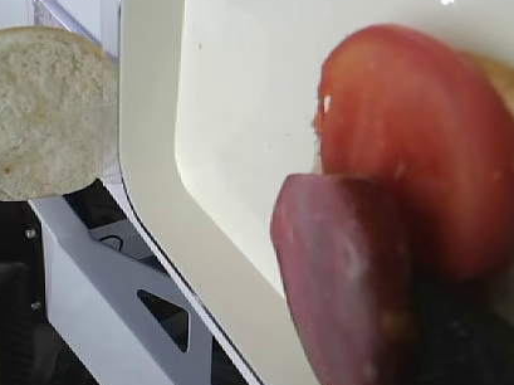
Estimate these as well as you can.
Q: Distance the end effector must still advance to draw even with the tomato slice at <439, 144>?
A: 1.3 cm
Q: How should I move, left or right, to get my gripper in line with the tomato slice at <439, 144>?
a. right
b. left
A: a. right
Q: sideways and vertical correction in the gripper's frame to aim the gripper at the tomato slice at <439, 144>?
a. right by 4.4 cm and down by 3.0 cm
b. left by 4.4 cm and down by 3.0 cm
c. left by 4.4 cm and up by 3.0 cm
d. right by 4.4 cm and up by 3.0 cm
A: d. right by 4.4 cm and up by 3.0 cm
